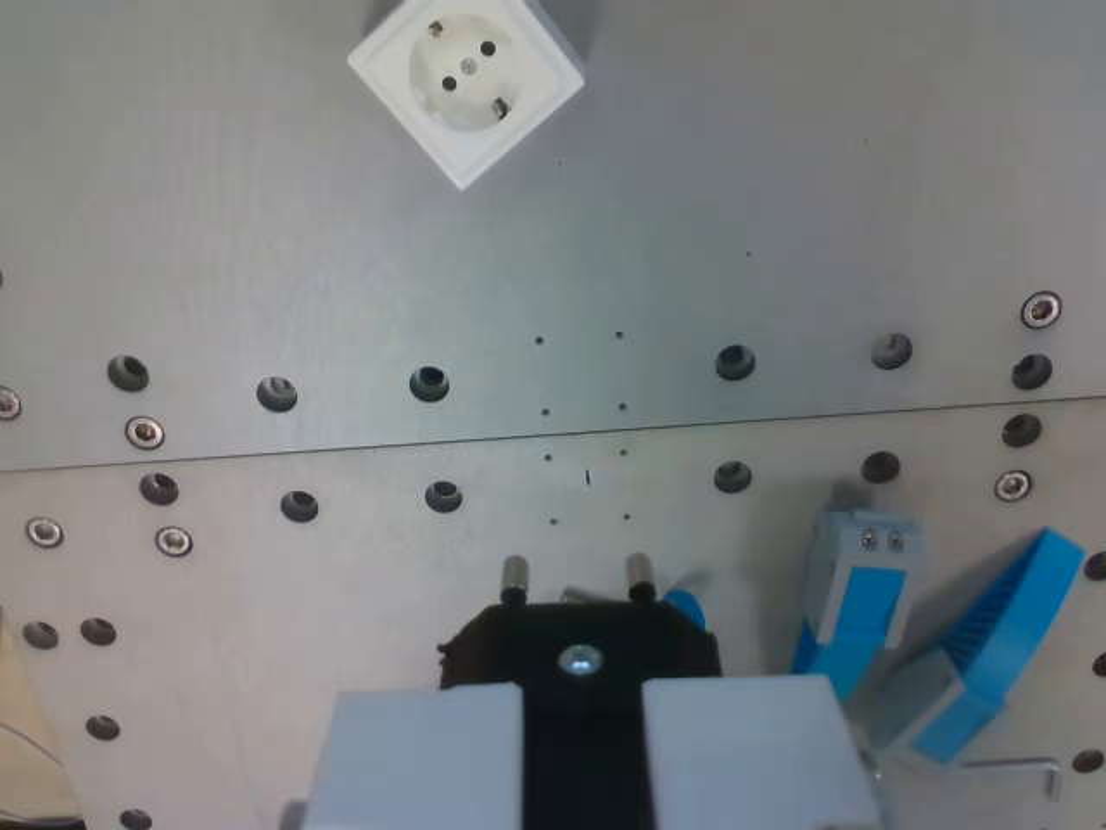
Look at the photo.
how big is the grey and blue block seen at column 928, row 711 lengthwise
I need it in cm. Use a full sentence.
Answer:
Lengthwise, the grey and blue block seen at column 928, row 711 comes in at around 14.0 cm.
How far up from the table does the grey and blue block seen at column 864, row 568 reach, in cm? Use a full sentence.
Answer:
The grey and blue block seen at column 864, row 568 stands 4.3 cm high.
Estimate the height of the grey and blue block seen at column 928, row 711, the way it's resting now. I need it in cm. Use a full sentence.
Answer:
The grey and blue block seen at column 928, row 711 rises 4.1 cm from the table.
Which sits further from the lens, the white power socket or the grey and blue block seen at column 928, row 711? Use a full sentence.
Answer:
Ranking the grey and blue block seen at column 928, row 711 and the white power socket by depth, the farther comes out as the grey and blue block.
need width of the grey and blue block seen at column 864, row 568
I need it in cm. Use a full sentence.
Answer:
The width across the grey and blue block seen at column 864, row 568 works out to 4.8 cm.
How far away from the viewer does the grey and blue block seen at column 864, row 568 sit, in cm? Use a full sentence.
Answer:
The depth of the grey and blue block seen at column 864, row 568 is 47.9 cm.
